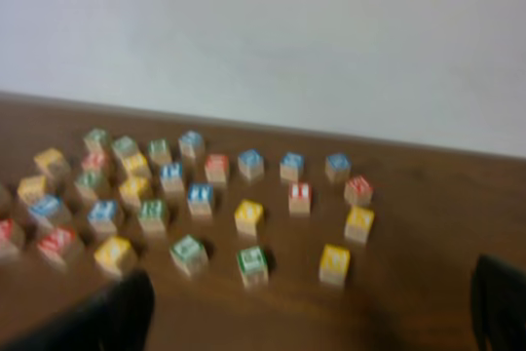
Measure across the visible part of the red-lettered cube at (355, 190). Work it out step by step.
Actual size ≈ 3.9 cm
Opposite edges: (345, 190), (372, 190)
Apparent size = 372 - 345 = 27 px
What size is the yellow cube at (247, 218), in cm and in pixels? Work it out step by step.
Actual size ≈ 4.5 cm
Opposite edges: (243, 233), (253, 202)
Apparent size = sqrt((253 - 243)^2 + (233 - 202)^2) = 33 px
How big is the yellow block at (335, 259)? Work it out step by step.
Actual size ≈ 3.1 cm
Opposite edges: (322, 256), (349, 262)
Apparent size = sqrt((349 - 322)^2 + (262 - 256)^2) = 28 px
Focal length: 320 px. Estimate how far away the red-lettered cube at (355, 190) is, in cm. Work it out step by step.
Depth = focal length * actual size / apparent size = 320 * 3.9 / 27 = 46.2 cm
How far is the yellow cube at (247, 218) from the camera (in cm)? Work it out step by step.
Depth = focal length * actual size / apparent size = 320 * 4.5 / 33 = 43.6 cm
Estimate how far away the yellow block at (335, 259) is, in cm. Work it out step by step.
Depth = focal length * actual size / apparent size = 320 * 3.1 / 28 = 35.4 cm
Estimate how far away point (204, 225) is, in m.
0.438
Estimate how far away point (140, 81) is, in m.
0.606
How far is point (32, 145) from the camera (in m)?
0.559
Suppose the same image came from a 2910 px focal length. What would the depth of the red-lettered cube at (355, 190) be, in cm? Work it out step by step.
Depth = focal length * actual size / apparent size = 2910 * 3.9 / 27 = 420.3 cm
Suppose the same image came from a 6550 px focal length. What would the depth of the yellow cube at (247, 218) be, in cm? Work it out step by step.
Depth = focal length * actual size / apparent size = 6550 * 4.5 / 33 = 893.2 cm
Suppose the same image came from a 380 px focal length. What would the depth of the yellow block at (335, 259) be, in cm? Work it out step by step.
Depth = focal length * actual size / apparent size = 380 * 3.1 / 28 = 42.1 cm
